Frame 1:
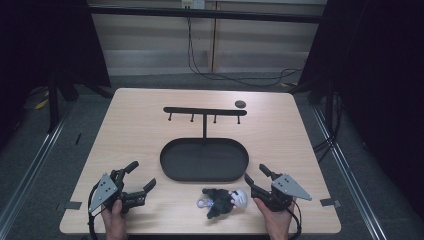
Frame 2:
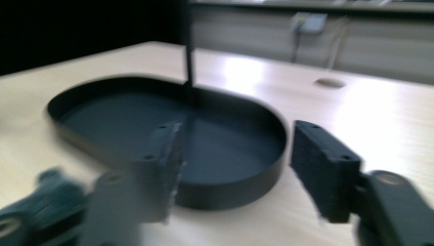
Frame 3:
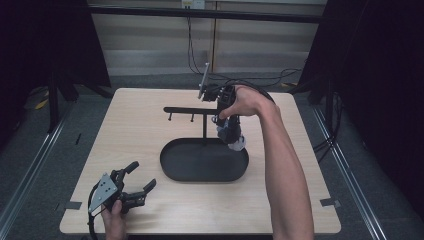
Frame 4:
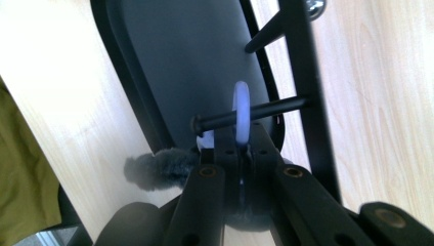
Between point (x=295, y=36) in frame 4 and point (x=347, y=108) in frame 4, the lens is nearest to point (x=295, y=36) in frame 4.
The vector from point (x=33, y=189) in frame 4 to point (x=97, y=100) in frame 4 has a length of 22.0 cm.
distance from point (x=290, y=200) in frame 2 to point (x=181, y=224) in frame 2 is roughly 9.0 cm
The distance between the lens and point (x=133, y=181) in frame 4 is 30.1 cm.
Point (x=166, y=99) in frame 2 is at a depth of 34.0 cm.
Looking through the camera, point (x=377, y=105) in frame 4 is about 26.4 cm away.
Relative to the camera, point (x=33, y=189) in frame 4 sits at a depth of 35.9 cm.
